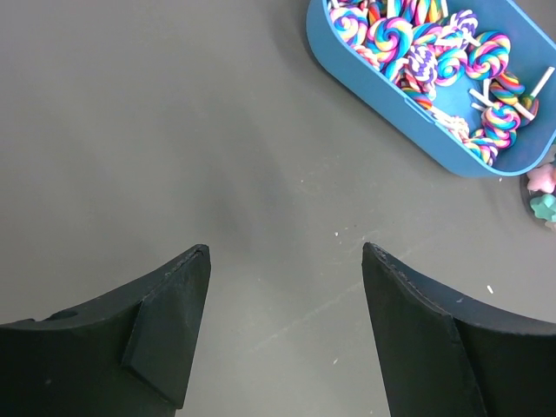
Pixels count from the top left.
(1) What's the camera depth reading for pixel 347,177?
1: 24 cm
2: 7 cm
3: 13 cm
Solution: 1
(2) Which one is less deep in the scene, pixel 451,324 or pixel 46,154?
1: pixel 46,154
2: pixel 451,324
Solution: 2
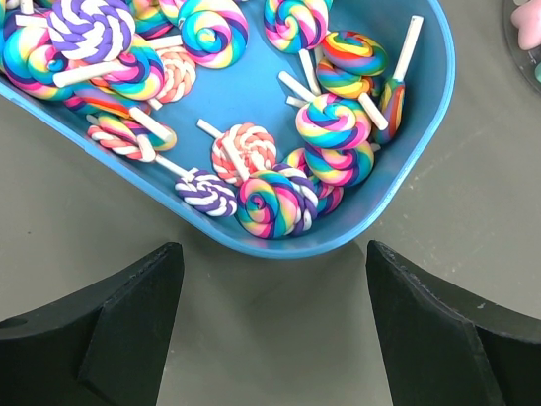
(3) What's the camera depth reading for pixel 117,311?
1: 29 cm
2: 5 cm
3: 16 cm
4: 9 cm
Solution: 4
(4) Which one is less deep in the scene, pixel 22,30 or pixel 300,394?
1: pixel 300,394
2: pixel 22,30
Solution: 2
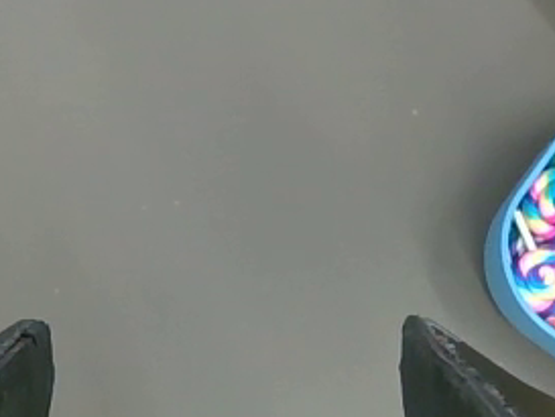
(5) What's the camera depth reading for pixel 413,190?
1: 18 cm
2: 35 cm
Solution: 2
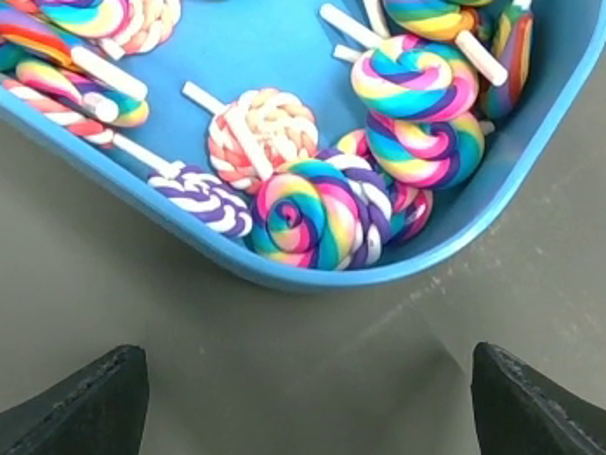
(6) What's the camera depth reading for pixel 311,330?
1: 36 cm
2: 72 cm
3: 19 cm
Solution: 3
